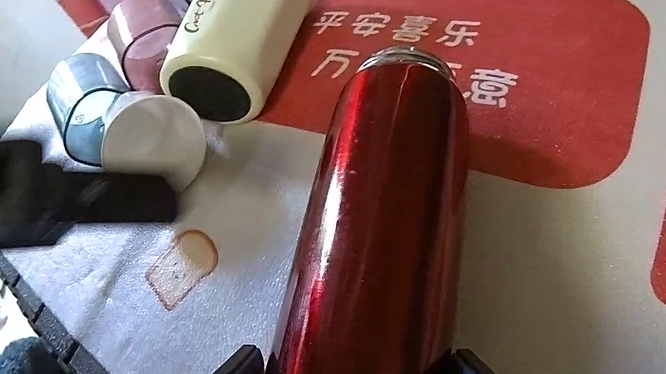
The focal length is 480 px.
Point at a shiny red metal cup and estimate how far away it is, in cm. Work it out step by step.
Pixel: (379, 209)
Opposite edges: (291, 268), (456, 289)
Span in the image = sqrt((456 - 291)^2 + (289 - 268)^2) = 166 px
Actual span ≈ 4.7 cm
Depth = focal length * actual span / span in the image = 480 * 4.7 / 166 = 13.6 cm
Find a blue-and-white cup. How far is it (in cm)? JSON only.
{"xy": [123, 126], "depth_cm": 23.1}
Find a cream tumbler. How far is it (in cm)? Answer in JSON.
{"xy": [246, 25], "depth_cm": 24.4}
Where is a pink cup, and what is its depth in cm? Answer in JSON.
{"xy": [141, 41], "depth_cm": 29.5}
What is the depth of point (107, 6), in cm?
97.4
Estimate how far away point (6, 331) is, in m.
1.026
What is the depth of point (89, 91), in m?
0.277
